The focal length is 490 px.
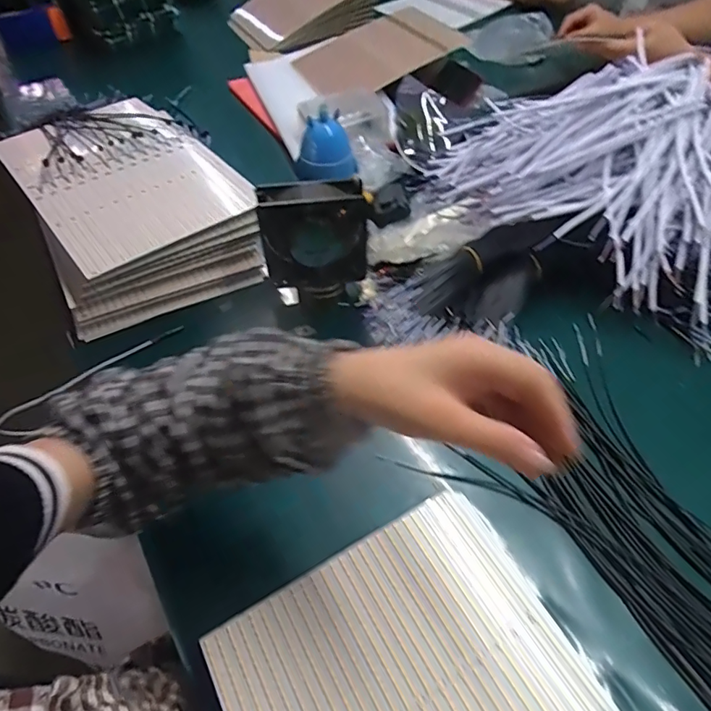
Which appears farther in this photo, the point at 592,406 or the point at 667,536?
the point at 592,406

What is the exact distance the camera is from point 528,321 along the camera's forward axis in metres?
0.586

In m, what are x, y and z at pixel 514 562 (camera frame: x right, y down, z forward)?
(0.138, 0.180, 0.429)

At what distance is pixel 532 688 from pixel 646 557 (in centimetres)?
15.7

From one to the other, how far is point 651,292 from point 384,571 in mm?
428

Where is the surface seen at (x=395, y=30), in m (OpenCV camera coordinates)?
(0.075, -0.609, 0.926)

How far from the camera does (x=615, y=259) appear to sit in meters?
0.556

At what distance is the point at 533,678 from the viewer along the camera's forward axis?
0.357 metres

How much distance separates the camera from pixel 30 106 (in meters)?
1.089

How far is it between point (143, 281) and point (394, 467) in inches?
14.34

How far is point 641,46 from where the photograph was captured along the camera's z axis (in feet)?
2.188

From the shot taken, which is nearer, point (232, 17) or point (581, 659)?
point (581, 659)

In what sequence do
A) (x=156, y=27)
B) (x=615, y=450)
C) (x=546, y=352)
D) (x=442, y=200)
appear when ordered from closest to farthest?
(x=615, y=450)
(x=546, y=352)
(x=442, y=200)
(x=156, y=27)

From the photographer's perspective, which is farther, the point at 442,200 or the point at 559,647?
the point at 442,200

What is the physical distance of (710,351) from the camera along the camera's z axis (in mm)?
550

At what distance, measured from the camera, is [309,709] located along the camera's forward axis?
0.350m

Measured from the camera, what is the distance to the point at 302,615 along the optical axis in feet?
1.264

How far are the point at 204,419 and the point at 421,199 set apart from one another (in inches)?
19.53

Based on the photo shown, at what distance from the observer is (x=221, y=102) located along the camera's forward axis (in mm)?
967

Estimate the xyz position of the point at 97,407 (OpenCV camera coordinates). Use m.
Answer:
(-0.175, 0.035, 0.335)

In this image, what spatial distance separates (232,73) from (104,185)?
53.2cm

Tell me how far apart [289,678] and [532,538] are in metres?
0.233

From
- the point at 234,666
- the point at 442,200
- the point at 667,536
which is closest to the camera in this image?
the point at 234,666
